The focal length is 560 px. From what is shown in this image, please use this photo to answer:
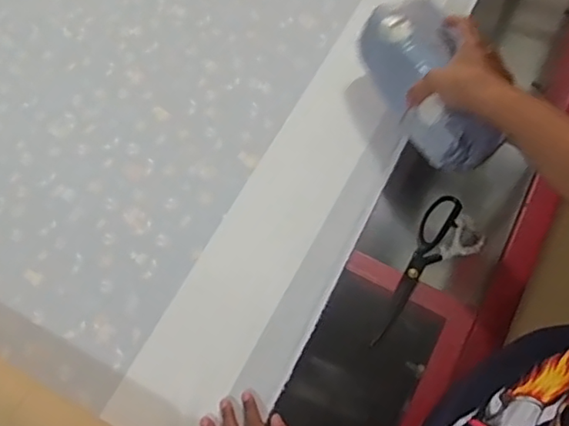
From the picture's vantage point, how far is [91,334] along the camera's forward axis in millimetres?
709

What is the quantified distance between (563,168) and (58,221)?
61.7 centimetres

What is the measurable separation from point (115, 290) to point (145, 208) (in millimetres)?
119

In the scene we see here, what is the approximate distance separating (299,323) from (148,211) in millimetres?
255

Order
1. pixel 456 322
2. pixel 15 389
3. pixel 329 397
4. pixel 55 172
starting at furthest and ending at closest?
pixel 329 397 > pixel 55 172 > pixel 456 322 > pixel 15 389

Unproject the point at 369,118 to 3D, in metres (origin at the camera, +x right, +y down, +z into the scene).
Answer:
(0.124, -0.138, 0.823)

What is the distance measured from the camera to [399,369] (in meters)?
1.028

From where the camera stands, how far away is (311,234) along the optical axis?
77.2 centimetres

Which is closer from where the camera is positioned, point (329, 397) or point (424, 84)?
point (424, 84)

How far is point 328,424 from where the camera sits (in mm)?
1012

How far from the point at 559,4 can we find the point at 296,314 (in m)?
1.332

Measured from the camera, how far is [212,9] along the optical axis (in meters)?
0.902

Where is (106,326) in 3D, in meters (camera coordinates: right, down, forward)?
(-0.225, 0.144, 0.715)

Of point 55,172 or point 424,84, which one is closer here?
point 424,84

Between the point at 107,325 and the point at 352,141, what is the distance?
415mm

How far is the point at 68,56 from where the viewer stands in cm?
88.6

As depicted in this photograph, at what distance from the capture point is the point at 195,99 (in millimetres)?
838

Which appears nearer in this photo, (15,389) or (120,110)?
(15,389)

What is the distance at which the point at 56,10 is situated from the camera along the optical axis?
36.30 inches

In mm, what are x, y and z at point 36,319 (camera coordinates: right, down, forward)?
(-314, 135, 716)

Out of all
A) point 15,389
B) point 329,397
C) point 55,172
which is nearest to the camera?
point 15,389

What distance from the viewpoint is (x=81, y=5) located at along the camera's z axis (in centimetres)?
91.9

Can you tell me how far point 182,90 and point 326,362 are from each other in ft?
1.773
